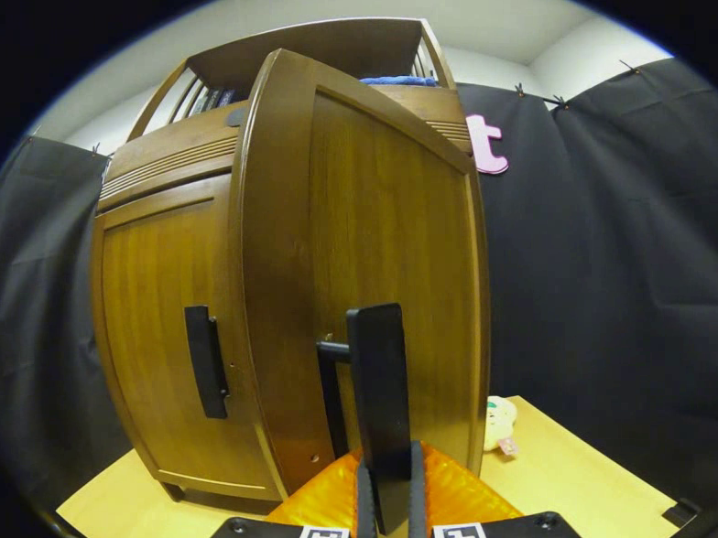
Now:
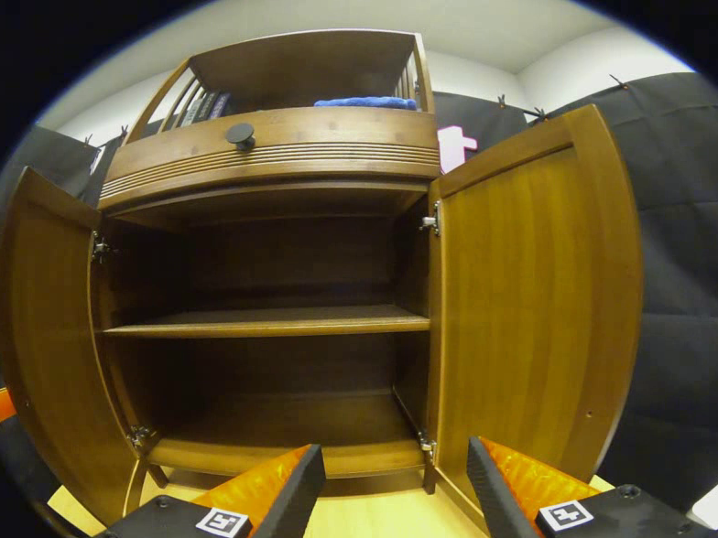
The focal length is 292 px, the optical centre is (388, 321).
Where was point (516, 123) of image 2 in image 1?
[538, 111]
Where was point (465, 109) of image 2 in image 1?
[484, 99]
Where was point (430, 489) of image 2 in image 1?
hidden
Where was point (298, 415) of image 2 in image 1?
hidden
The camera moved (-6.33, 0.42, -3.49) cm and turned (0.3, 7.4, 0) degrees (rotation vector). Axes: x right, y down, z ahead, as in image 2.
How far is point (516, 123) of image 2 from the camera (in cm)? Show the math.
Same point in image 1: (538, 111)
Lens distortion: too large to triangulate
Estimated depth ≈ 86.9 cm
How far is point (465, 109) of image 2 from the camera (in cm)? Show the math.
Same point in image 1: (484, 99)
Lens distortion: too large to triangulate
Estimated depth ≈ 81.8 cm
